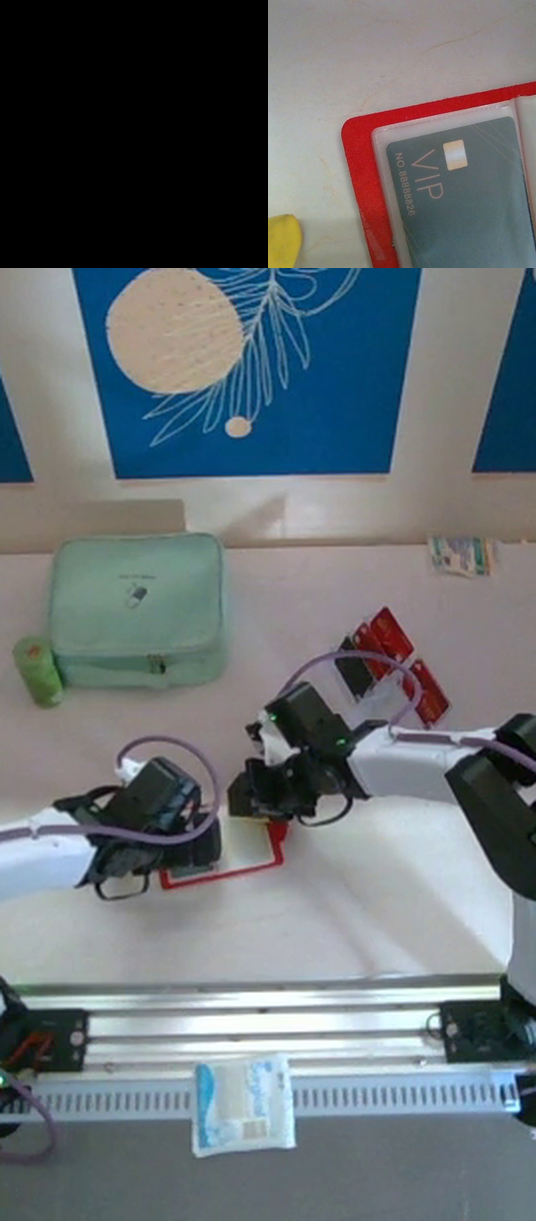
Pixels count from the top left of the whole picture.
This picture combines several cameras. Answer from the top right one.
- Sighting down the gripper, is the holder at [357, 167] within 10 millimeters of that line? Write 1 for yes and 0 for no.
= 0
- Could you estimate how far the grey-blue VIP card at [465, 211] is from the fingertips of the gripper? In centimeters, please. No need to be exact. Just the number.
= 2
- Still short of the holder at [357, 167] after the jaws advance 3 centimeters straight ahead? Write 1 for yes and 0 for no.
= 0
